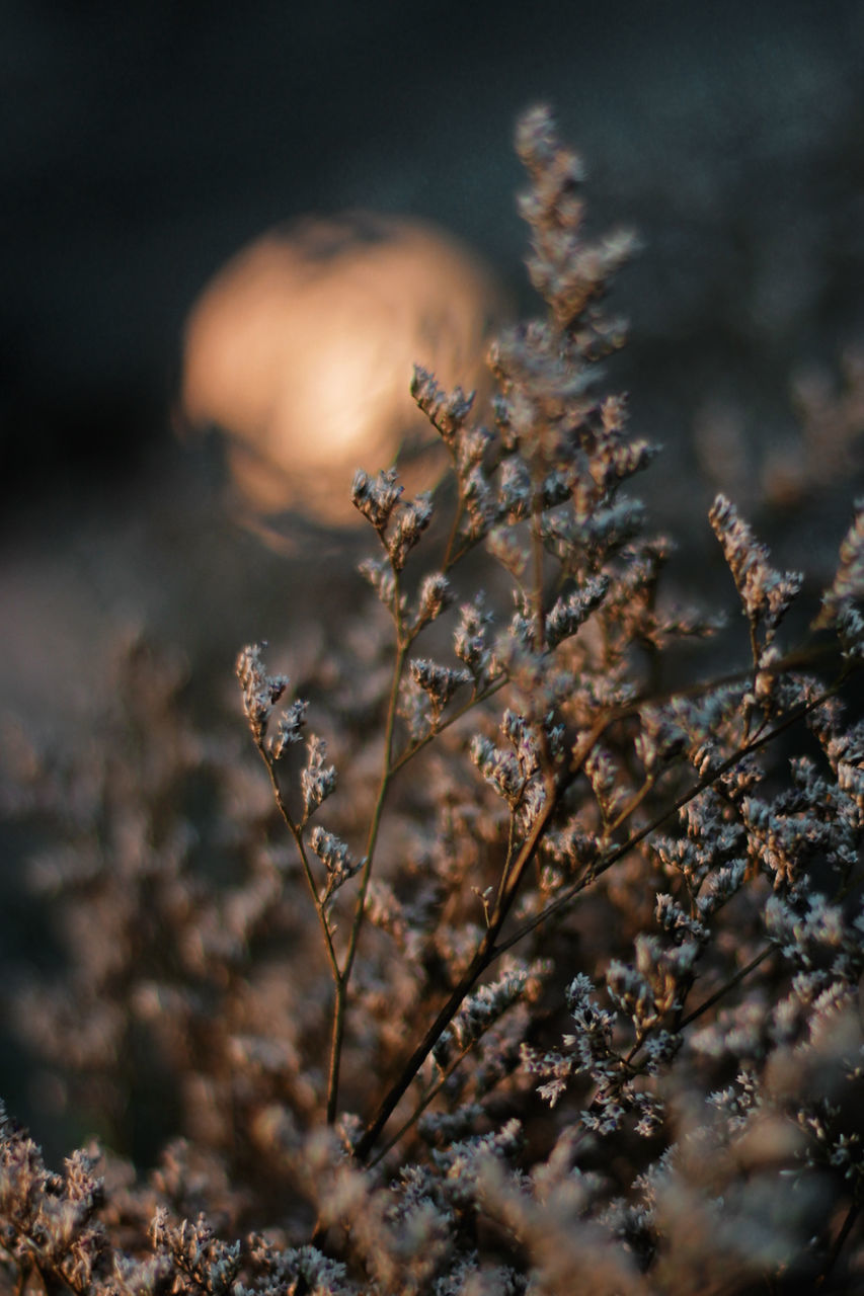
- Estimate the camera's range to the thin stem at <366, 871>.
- About 212 mm from the camera.
